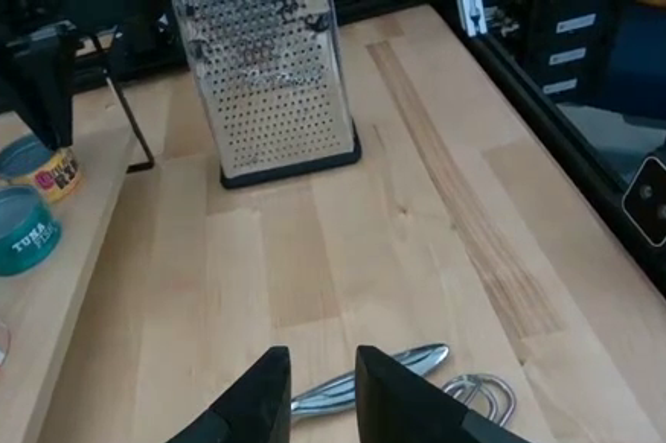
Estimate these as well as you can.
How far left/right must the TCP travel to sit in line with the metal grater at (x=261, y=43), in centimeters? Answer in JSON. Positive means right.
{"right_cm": -2.1}
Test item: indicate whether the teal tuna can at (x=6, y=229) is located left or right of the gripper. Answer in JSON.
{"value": "left"}
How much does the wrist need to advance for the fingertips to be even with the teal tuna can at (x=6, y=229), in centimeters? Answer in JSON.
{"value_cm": 24.6}
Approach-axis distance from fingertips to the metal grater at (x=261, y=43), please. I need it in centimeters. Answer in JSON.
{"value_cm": 30.0}
